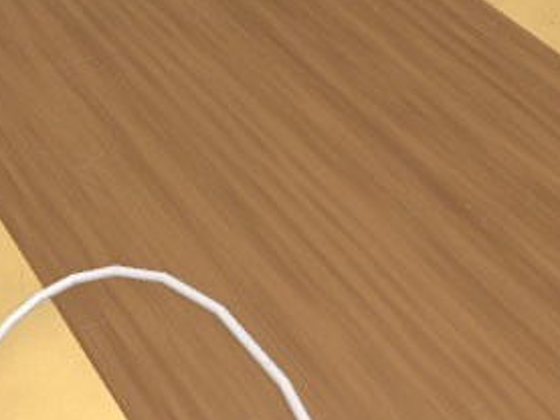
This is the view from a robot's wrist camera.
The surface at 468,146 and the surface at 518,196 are 31 mm apart.
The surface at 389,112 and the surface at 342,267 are 80 mm apart.
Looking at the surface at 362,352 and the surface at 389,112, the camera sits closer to the surface at 362,352.
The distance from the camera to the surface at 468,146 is 364 mm.
